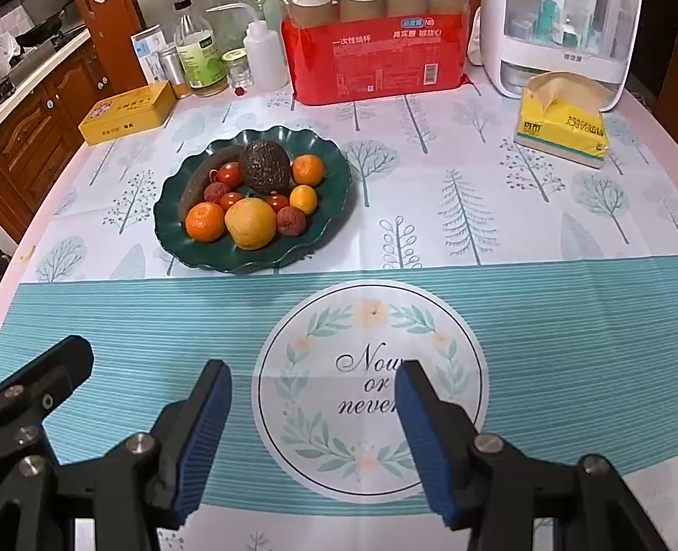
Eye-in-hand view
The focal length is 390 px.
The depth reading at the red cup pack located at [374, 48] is 485 mm.
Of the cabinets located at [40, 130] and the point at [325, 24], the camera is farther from the cabinets located at [40, 130].
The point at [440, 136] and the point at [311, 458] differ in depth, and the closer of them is the point at [311, 458].
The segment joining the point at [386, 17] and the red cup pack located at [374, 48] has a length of 52 mm.
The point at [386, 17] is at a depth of 444 mm.
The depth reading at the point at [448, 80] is 554 mm.
